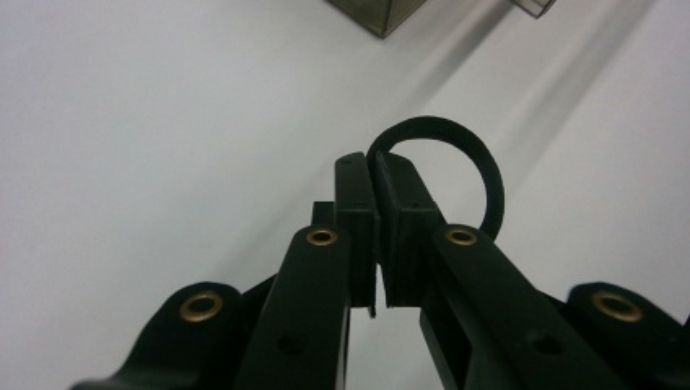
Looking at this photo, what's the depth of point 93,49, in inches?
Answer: 8.7 in
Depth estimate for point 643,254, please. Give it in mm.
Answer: 190 mm
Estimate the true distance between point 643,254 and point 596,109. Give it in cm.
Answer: 9.0 cm
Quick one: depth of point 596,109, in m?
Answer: 0.218 m
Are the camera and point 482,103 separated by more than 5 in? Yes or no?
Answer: Yes
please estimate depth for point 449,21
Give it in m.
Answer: 0.237 m
